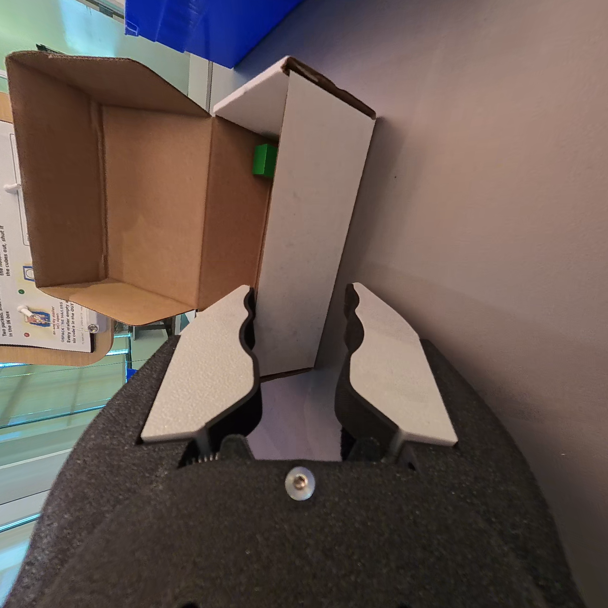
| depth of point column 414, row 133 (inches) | 4.5 |
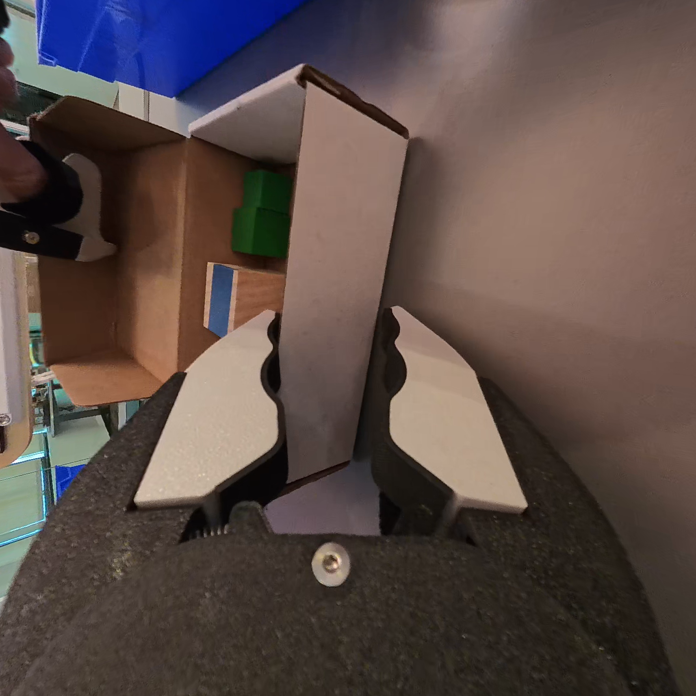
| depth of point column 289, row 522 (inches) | 8.5 |
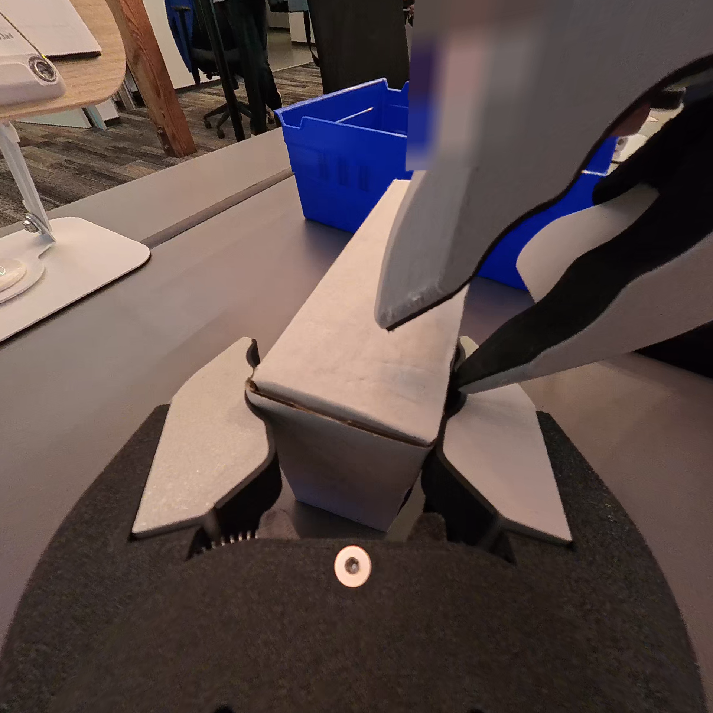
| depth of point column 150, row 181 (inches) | 16.6 |
